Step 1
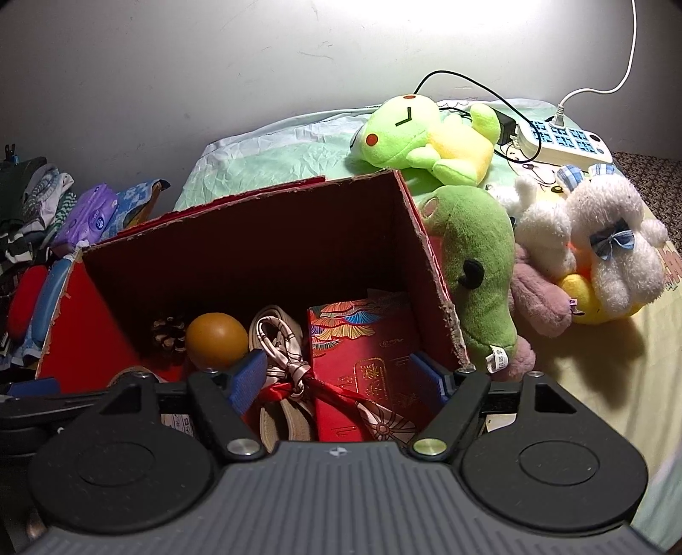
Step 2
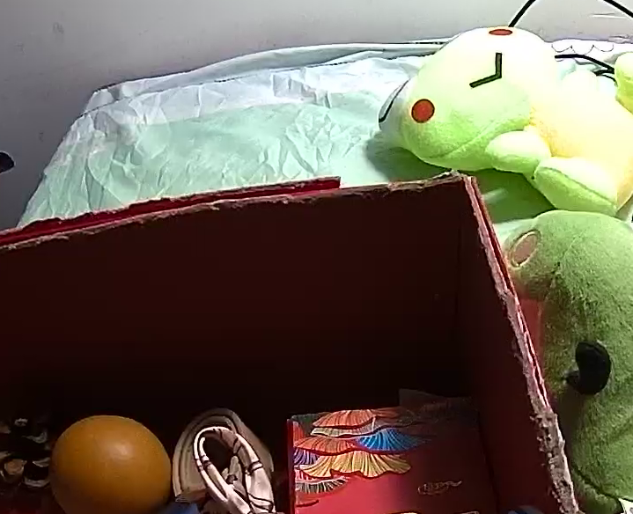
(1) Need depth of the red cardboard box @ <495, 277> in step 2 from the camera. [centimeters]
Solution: 21.3 centimeters
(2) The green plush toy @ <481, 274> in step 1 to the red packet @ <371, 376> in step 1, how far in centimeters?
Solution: 10.9 centimeters
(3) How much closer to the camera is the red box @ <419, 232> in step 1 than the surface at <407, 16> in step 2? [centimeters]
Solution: 46.2 centimeters
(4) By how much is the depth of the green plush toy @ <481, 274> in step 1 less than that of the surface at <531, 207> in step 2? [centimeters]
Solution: 28.5 centimeters
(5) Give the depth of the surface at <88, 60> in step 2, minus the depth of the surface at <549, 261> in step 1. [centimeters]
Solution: 44.1 centimeters
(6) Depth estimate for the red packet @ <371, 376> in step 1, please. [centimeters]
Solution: 21.7 centimeters
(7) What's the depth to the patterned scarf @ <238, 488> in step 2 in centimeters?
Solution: 25.7 centimeters
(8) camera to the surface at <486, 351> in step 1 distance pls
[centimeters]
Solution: 18.8 centimeters
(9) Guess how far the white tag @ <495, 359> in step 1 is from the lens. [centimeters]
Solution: 18.0 centimeters
